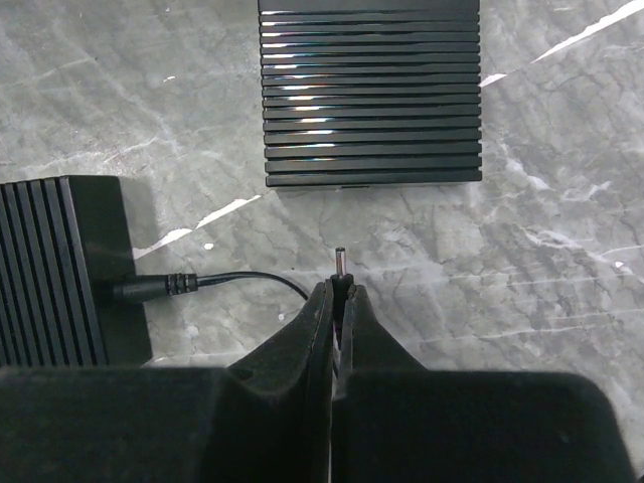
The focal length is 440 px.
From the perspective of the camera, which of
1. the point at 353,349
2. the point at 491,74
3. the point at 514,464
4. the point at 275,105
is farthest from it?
the point at 491,74

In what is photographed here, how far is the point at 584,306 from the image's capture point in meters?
0.160

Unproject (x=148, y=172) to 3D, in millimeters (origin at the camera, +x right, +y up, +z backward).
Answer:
(-60, 24, -158)

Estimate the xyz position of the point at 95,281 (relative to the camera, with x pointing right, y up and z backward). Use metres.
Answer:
(-0.068, -0.012, -0.136)

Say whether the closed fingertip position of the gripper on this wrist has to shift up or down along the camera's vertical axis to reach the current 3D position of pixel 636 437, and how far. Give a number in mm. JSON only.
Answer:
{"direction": "down", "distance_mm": 62}

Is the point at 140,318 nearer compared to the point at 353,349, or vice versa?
the point at 353,349

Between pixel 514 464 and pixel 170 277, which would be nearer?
pixel 514 464

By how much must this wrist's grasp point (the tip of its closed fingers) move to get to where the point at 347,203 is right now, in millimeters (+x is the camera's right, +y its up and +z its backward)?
(2, 32, -8)

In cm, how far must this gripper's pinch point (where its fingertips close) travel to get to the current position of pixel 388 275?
2.2

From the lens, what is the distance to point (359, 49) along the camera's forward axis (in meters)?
0.126

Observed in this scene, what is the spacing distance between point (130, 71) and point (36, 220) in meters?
0.058

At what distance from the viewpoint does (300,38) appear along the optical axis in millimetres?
126

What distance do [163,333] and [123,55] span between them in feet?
0.320

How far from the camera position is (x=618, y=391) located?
16.4 cm

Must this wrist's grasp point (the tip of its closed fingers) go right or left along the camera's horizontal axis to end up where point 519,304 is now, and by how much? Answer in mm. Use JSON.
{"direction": "right", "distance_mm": 68}

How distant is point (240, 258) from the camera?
0.160 meters

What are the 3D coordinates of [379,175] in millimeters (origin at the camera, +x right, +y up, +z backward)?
(17, 19, -128)

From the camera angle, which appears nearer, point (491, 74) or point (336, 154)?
point (336, 154)

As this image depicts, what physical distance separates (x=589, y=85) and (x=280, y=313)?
0.463 feet

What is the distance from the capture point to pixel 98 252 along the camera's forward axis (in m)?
0.140

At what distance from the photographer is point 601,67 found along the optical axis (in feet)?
0.493

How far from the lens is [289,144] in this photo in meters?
0.129

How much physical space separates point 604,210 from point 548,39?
0.218 ft

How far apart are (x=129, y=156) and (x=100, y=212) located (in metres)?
0.025

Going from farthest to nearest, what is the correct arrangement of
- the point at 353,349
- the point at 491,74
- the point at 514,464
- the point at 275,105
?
the point at 491,74 → the point at 275,105 → the point at 353,349 → the point at 514,464

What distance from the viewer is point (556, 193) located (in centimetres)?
15.6

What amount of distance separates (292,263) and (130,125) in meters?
0.073
